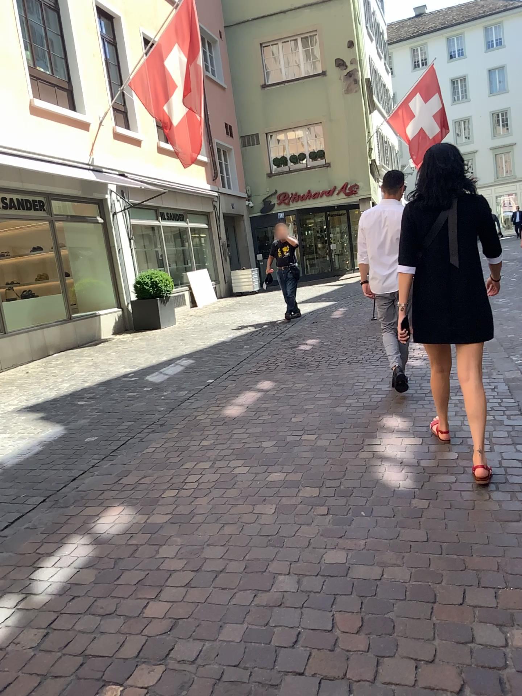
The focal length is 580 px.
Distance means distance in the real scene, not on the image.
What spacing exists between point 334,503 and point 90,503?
1.41 metres

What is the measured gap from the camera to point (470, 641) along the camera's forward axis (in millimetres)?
1826

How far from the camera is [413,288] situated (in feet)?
10.1

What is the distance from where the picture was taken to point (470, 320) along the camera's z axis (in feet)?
9.68

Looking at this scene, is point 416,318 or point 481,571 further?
point 416,318

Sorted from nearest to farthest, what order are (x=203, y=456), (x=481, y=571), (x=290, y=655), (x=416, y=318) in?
(x=290, y=655), (x=481, y=571), (x=416, y=318), (x=203, y=456)

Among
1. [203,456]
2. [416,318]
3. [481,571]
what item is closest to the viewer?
[481,571]

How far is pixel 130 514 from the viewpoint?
308cm

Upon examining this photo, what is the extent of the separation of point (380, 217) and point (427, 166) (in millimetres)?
1553

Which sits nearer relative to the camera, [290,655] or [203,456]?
[290,655]

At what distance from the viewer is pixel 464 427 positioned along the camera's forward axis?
3.56 metres

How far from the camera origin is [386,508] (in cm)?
277

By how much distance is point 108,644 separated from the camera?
202cm

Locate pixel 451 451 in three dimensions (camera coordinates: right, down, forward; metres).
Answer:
(1.11, 0.62, 3.41)

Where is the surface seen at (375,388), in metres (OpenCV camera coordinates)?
(0.96, 0.36, 4.93)

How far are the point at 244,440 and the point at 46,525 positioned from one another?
1.42 meters

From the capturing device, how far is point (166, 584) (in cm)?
235

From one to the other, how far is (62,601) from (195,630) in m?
0.65

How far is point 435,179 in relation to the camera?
2900 mm

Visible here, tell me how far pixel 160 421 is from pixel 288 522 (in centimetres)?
228

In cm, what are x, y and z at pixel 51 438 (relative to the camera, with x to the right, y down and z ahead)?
(-171, 75, 471)

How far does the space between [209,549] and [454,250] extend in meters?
1.88
